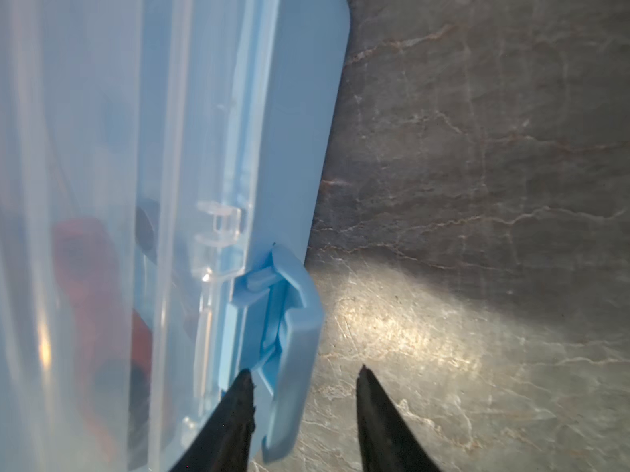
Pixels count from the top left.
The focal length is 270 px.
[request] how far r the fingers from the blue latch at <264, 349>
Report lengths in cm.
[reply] 2.0cm
